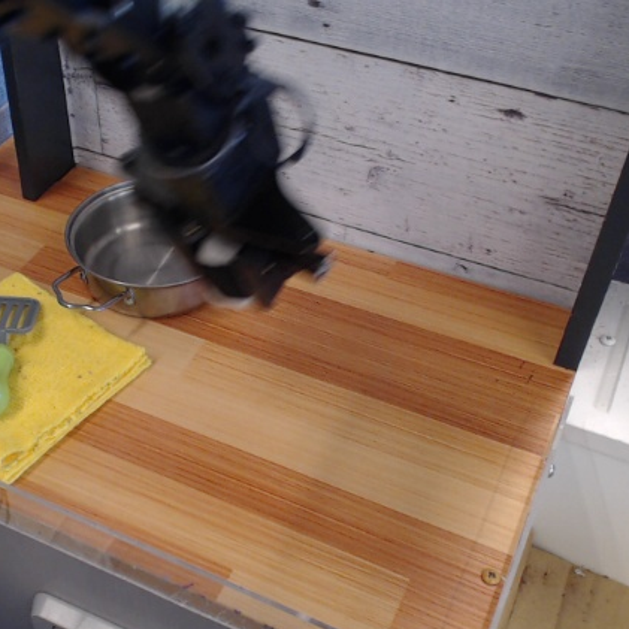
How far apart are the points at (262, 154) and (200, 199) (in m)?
0.034
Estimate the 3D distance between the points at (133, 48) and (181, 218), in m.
0.140
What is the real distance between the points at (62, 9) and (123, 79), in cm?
7.9
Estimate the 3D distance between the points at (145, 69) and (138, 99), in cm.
1.1
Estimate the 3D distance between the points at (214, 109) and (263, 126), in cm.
3.8
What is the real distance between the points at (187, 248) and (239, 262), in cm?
3.6
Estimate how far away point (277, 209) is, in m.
0.373
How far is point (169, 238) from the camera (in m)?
0.417
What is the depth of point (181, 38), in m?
0.283
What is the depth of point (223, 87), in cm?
32.0
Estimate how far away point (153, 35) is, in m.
0.269
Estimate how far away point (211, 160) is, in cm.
33.8
